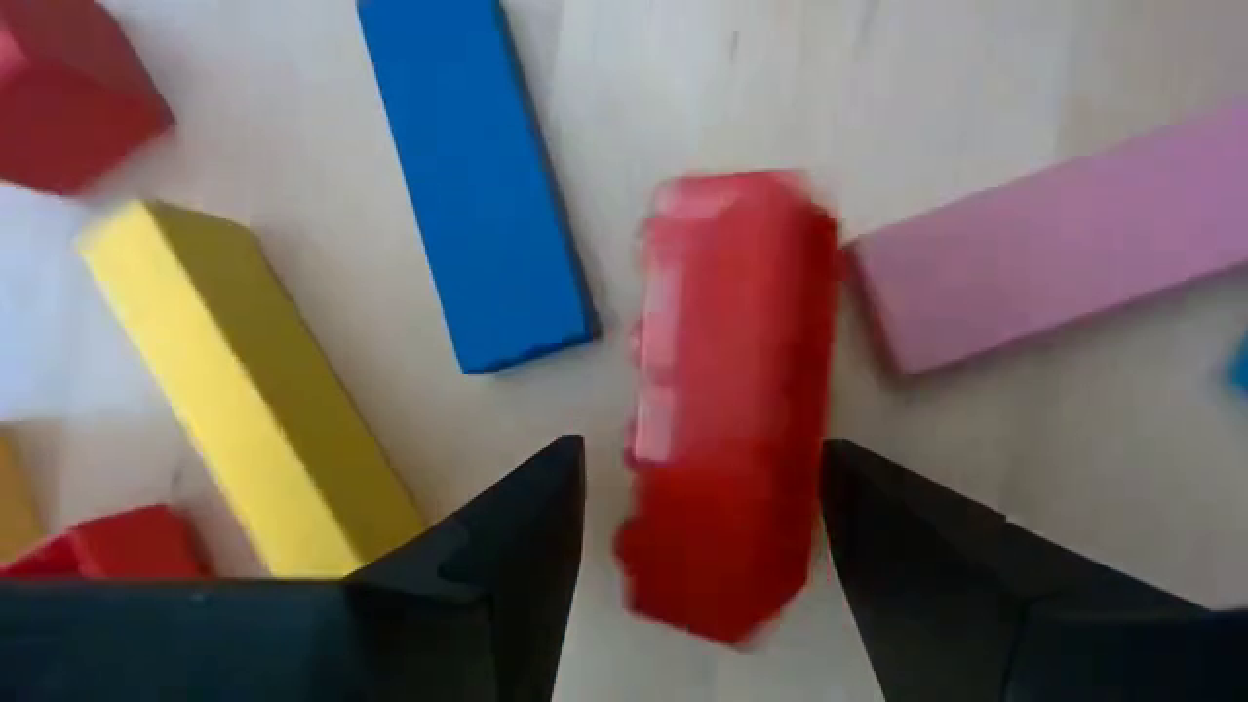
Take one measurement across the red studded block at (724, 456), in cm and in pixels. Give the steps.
Actual size ≈ 6.8 cm
Endpoints: (707, 639), (751, 173)
Apparent size = √((751 - 707)² + (639 - 173)²) = 468 px
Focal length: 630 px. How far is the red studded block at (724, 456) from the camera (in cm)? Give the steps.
Distance from the camera = focal length · actual size / apparent size = 630 · 6.8 / 468 = 9.2 cm
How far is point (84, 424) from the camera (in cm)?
13.2
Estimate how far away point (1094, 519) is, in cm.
11.0
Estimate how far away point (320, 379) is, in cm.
12.0
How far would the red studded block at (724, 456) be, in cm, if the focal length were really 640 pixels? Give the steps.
Distance from the camera = focal length · actual size / apparent size = 640 · 6.8 / 468 = 9.3 cm
